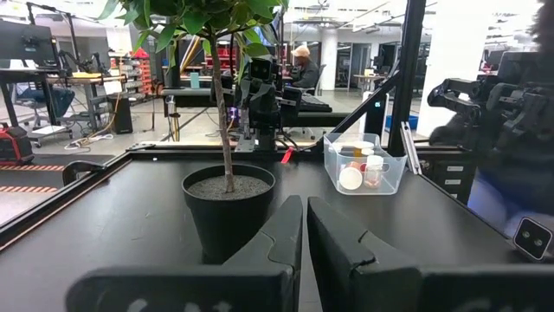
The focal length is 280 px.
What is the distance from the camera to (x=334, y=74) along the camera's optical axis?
4355 mm

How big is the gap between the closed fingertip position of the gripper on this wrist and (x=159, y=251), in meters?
0.364

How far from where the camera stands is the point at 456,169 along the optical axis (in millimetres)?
813

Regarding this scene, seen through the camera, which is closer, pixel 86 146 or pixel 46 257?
pixel 46 257

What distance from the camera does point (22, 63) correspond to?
314.2cm

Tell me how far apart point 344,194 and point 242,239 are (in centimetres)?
28.6

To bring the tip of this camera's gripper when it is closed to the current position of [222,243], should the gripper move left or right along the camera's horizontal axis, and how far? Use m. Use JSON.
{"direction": "left", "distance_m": 0.085}

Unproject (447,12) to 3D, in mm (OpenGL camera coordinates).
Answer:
(2226, 1938, -3684)

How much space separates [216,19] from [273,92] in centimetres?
33.0

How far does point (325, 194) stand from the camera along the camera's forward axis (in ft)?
1.920

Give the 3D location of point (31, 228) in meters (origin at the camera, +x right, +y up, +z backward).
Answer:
(-0.393, -0.110, -0.440)

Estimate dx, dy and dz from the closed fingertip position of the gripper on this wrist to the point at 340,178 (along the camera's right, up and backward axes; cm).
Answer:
(11.6, -2.3, -47.1)

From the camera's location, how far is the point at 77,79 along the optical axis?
3.380 m

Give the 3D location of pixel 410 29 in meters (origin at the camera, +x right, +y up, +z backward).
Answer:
(0.320, 0.316, -0.679)

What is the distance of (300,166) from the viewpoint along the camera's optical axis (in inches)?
28.46

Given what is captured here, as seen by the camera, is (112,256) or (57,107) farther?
(57,107)

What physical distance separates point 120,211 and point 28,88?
13.106 feet

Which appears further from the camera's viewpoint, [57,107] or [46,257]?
[57,107]

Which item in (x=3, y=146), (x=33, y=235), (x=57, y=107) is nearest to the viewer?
(x=33, y=235)

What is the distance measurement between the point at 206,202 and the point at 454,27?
4520mm

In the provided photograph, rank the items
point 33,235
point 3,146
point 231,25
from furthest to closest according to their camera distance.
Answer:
1. point 3,146
2. point 33,235
3. point 231,25

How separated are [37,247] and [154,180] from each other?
246 mm

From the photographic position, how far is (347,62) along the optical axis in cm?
428.9

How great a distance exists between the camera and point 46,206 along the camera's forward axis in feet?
1.577

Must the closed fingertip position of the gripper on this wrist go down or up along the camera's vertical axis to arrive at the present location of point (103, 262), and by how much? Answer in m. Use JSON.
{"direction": "down", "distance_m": 0.123}

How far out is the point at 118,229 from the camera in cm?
44.9

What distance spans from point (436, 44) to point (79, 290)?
4.672 meters
